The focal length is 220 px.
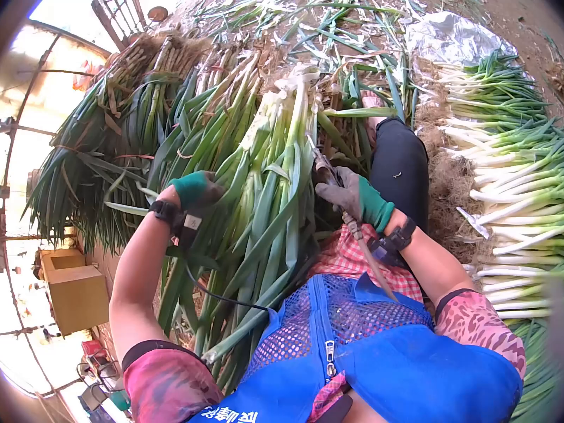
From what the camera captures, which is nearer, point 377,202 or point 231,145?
point 377,202

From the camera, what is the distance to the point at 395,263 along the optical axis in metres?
0.354

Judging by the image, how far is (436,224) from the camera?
0.601 m

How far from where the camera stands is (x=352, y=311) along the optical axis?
242 millimetres

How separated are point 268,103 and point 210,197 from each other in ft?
1.141

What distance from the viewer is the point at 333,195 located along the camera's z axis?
0.362 m

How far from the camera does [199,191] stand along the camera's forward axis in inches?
14.66

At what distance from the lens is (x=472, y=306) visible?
186 millimetres

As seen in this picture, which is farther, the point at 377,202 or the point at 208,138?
the point at 208,138

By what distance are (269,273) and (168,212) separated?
20.8 centimetres

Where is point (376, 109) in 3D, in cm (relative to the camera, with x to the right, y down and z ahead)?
(28.2, -31.4, 56.4)

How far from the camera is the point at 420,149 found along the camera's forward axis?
0.365 m

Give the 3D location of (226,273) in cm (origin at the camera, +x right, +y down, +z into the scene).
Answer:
(-11.4, 12.5, 42.2)

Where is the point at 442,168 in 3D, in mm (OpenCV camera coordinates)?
(523, -145, 558)

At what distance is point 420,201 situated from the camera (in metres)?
0.366

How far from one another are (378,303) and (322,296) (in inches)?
3.90

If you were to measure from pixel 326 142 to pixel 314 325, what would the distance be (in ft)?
1.706

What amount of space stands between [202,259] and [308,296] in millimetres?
216

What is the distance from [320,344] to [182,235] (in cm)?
27.2

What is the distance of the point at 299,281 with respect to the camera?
1.319ft
